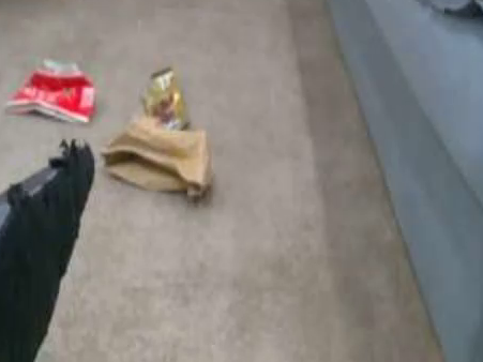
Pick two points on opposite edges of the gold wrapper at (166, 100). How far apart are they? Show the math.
Physical span: about 8.0 cm
Opposite edges: (143, 107), (182, 96)
Span in pixels = sqrt((182 - 143)^2 + (107 - 96)^2) = 41 px
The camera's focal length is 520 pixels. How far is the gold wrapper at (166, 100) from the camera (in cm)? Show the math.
Distance = focal length * physical span / span in pixels = 520 * 8.0 / 41 = 101.5 cm
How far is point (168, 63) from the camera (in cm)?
123.1
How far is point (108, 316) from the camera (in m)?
0.644
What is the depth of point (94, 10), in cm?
146.4
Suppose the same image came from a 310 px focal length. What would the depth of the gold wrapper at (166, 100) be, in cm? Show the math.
Distance = focal length * physical span / span in pixels = 310 * 8.0 / 41 = 60.5 cm
